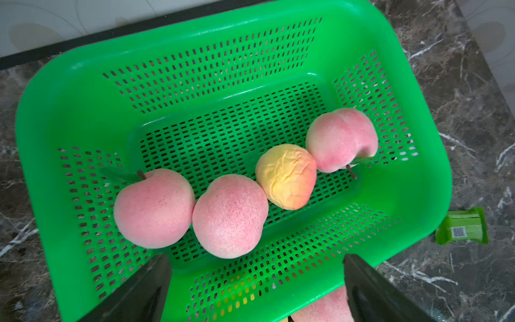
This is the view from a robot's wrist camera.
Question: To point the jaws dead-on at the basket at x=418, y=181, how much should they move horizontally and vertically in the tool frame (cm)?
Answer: Right by 19 cm / down by 3 cm

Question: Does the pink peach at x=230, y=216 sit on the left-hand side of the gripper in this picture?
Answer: Yes

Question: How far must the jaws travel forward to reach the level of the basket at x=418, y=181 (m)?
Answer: 0.11 m

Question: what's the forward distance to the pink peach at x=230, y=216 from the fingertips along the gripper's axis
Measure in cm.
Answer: 7 cm

